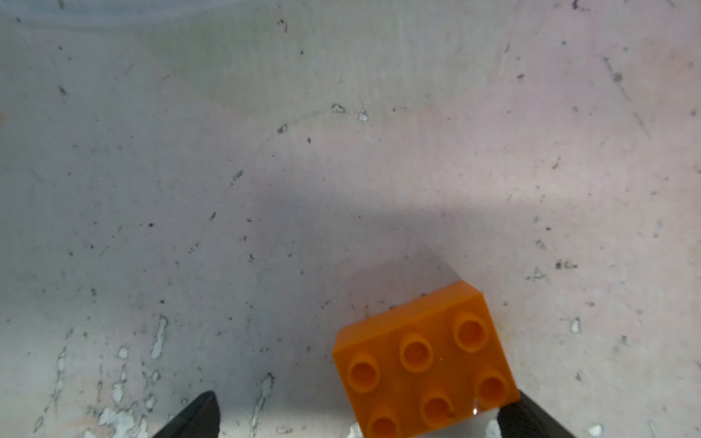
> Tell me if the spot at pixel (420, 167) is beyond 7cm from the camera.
yes
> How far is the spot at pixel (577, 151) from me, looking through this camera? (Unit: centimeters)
9.5cm
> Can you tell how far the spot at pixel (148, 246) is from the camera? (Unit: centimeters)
11.2cm
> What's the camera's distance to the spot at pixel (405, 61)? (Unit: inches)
4.0in
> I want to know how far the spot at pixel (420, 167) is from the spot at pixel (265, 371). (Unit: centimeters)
9.0cm
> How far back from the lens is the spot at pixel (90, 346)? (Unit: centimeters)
11.5cm
